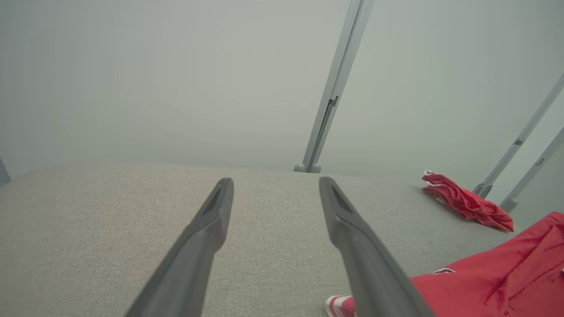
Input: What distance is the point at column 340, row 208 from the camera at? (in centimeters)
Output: approx. 8.2 centimeters
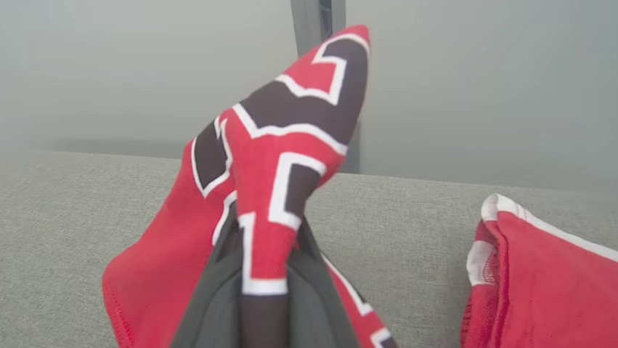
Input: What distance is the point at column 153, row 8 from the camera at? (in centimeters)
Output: approx. 48.8 centimeters
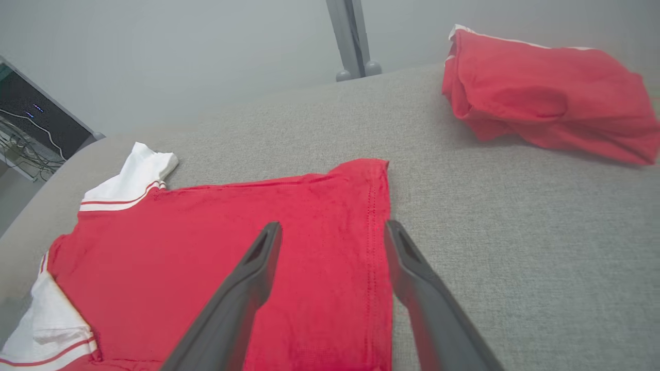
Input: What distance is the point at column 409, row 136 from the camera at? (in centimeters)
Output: approx. 25.0 centimeters
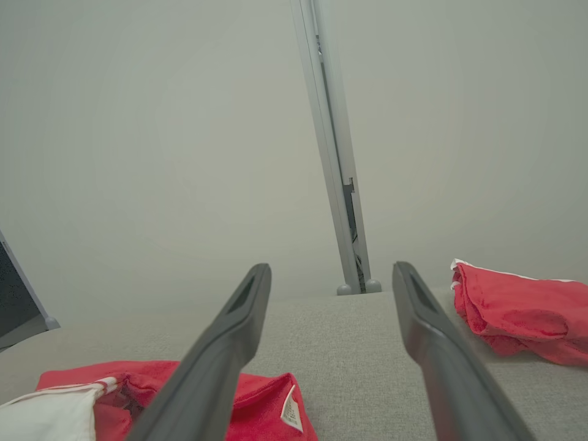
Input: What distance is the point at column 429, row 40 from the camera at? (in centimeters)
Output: approx. 57.0 centimeters
